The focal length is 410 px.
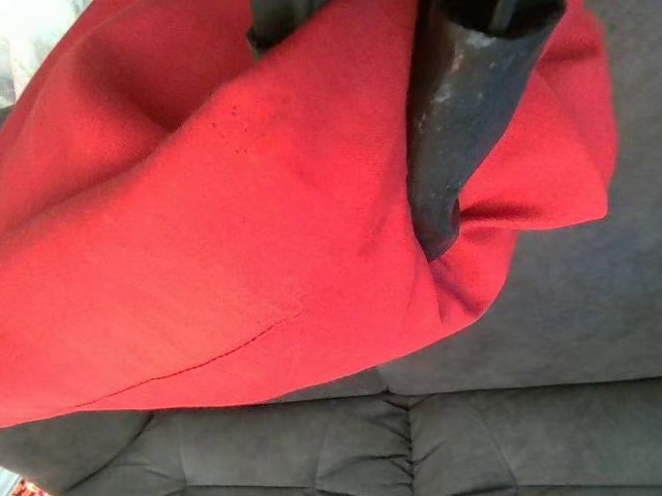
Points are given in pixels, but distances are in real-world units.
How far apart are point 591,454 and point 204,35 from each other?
1.981 ft

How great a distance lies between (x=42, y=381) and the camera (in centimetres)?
9.5

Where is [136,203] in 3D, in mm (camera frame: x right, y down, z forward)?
(-30, -7, 61)

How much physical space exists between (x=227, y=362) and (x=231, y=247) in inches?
1.30

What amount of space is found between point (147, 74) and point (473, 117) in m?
0.070

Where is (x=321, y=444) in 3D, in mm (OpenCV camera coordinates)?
(-20, 311, 651)

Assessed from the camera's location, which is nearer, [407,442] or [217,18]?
[217,18]

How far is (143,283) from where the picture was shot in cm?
6.8

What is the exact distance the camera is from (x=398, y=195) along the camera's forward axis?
0.208 feet

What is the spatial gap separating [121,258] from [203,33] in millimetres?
54

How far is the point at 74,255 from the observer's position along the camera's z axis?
0.069 metres

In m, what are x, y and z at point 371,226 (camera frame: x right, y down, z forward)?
(0.006, -0.004, 0.062)

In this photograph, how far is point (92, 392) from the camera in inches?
3.80

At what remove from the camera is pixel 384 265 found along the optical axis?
0.068m

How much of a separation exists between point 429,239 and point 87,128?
7.3 centimetres

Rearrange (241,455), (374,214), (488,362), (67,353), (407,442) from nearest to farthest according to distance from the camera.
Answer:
(374,214) < (67,353) < (488,362) < (407,442) < (241,455)

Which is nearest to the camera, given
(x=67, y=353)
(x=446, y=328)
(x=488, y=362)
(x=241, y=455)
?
(x=67, y=353)

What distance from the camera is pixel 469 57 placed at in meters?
0.049

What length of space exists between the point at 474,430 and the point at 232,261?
60.2 centimetres

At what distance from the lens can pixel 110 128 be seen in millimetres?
81

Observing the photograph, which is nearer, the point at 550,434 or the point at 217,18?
the point at 217,18

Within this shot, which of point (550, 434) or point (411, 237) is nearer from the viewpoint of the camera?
point (411, 237)

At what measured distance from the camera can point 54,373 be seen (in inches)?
3.60
